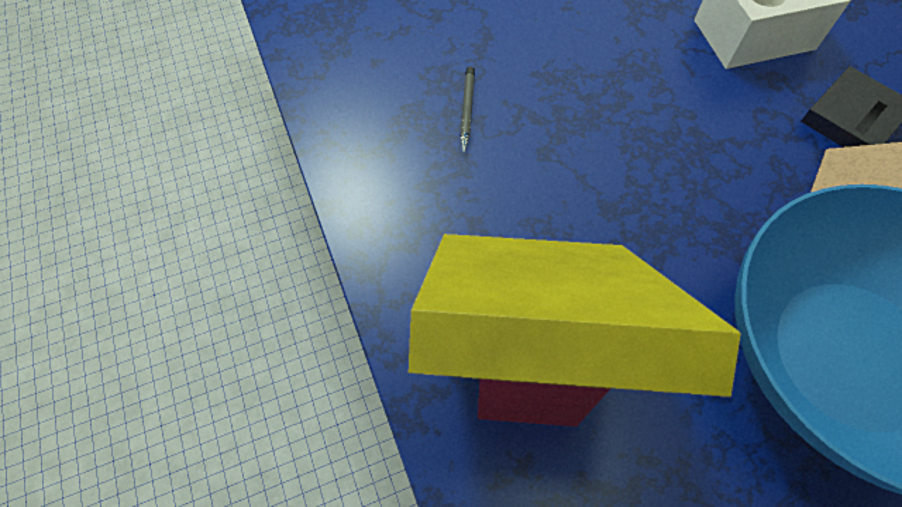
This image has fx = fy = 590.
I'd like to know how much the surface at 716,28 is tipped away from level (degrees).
90
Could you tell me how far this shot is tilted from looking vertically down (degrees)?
27
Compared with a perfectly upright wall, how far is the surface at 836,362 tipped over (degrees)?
90
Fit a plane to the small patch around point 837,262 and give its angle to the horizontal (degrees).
34
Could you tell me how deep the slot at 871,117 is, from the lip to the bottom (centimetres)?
0.9
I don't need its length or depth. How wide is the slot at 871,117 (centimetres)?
1.0
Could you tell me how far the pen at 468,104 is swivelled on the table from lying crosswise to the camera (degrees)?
86
